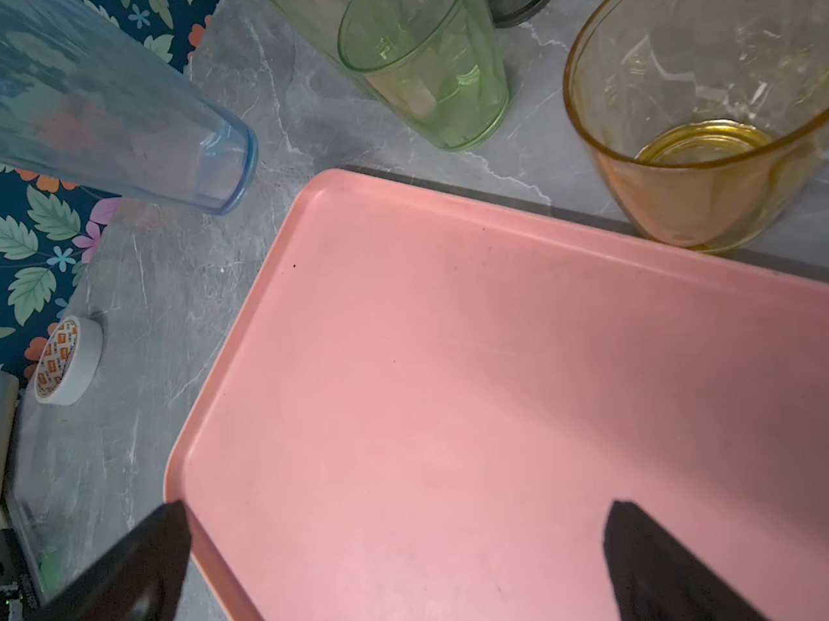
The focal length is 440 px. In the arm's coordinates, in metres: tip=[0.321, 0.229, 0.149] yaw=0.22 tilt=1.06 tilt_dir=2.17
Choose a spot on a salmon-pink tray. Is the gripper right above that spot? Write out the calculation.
Salmon-pink tray: at (478, 371)
Where the gripper would land: (552, 520)
Error right in the picture ≈ -0.026 m
Error up in the picture ≈ 0.066 m
Picture right, in the arm's axes = (cos(yaw), sin(yaw)) = (cos(0.22), sin(0.22)) = (0.976, 0.218)
Picture up, in the arm's axes = (-sin(yaw), cos(yaw)) = (-0.218, 0.976)
Move = error right × picture right + error up × picture up = -0.026 × (0.976, 0.218) + 0.066 × (-0.218, 0.976) = (-0.040, 0.059) m
Target = tip + move = (0.321, 0.229) + (-0.040, 0.059) = (0.281, 0.288) m
Distance to move = √((-0.040)² + 0.059²) = 0.071 m
Lined up (within 0.02 m)? 0.071 ≥ 0.02, so no
